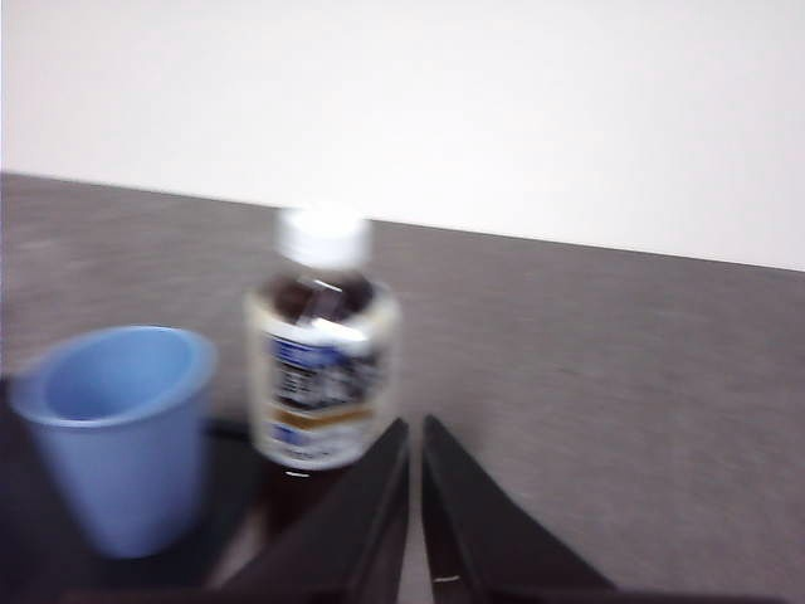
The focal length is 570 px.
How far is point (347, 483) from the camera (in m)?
0.092
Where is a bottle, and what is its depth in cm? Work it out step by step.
Position in the image: (322, 321)
Endpoints: (248, 354), (393, 354)
Span in pixels = 393 - 248 = 145 px
Real span ≈ 6.2 cm
Distance from the camera = focal length * real span / span in pixels = 570 * 6.2 / 145 = 24.4 cm
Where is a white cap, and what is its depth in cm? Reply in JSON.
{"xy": [328, 239], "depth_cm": 22.4}
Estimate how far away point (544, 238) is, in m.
0.746
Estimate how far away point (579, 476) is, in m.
0.393
